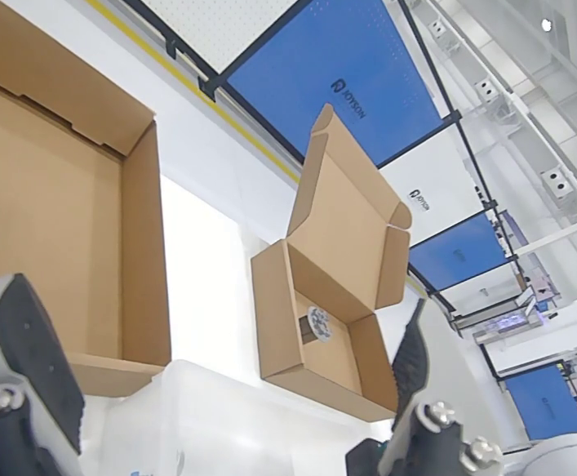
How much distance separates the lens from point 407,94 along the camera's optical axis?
2716 millimetres

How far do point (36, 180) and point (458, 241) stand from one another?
4.027 meters

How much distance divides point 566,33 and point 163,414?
240.66 inches

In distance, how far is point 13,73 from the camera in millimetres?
361

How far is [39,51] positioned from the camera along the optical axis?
35.7 centimetres

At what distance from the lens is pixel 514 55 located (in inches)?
206.30

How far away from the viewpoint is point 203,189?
1885 mm

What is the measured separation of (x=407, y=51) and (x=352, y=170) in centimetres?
204.2

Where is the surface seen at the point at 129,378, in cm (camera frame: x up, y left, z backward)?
(-10.6, 11.9, -27.3)

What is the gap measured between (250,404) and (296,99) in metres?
2.440

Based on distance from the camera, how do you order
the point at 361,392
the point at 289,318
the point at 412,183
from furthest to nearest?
the point at 412,183 > the point at 361,392 > the point at 289,318

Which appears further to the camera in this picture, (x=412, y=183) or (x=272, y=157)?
(x=412, y=183)

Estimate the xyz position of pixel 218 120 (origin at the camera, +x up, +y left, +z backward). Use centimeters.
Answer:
(71.4, 42.5, -242.6)

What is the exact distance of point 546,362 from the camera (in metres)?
4.583

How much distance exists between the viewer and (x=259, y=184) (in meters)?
2.480

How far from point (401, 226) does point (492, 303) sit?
4.499 m

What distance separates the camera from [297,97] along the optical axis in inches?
101.65

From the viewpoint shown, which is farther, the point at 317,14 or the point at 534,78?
the point at 534,78

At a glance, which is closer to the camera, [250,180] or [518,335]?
[250,180]

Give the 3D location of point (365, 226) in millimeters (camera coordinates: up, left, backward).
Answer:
(21, -150, -822)

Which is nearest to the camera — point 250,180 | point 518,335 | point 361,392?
point 361,392

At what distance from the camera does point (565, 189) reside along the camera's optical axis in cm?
490.8

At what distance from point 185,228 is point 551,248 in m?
5.457
